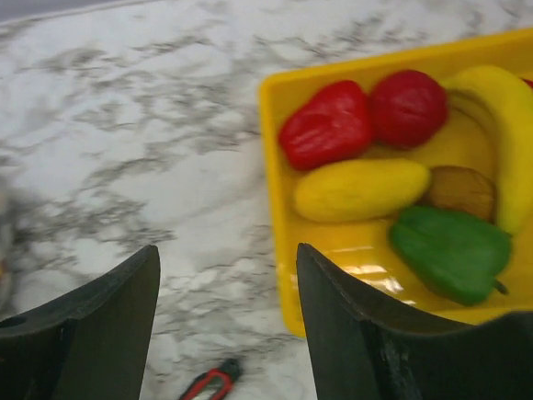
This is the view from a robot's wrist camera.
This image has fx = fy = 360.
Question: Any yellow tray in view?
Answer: Yes.

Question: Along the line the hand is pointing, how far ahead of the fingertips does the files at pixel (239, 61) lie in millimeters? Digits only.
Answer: Files not found.

